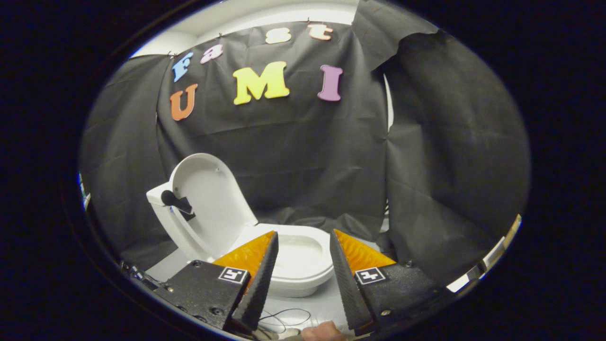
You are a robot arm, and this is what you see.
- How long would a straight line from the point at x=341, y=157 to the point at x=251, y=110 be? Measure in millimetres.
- 728 mm
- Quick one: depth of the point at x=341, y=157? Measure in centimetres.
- 103.9 cm
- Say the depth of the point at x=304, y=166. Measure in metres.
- 1.098 m
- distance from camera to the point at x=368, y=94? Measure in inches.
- 30.9 in
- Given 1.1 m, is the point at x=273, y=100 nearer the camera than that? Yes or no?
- yes
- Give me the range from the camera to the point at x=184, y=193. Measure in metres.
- 0.376 m
